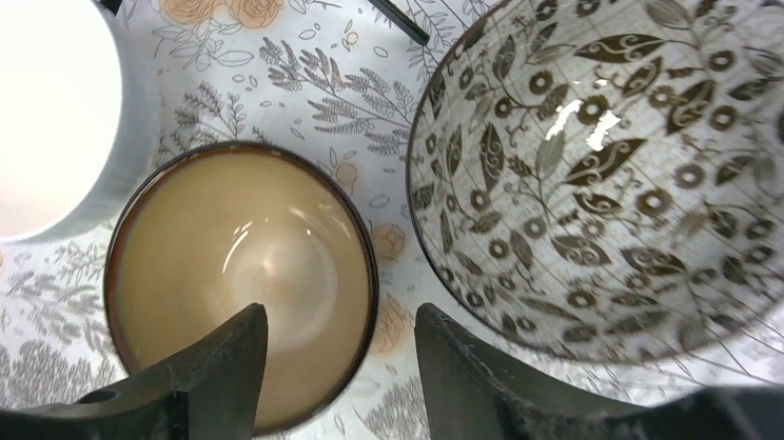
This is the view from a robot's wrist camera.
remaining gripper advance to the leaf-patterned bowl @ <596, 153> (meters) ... 0.059
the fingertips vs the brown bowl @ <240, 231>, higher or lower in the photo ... lower
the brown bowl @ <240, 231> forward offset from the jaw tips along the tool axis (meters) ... 0.066
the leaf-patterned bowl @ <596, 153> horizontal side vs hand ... right
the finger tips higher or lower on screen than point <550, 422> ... higher
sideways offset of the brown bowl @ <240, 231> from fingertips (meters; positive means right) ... -0.047
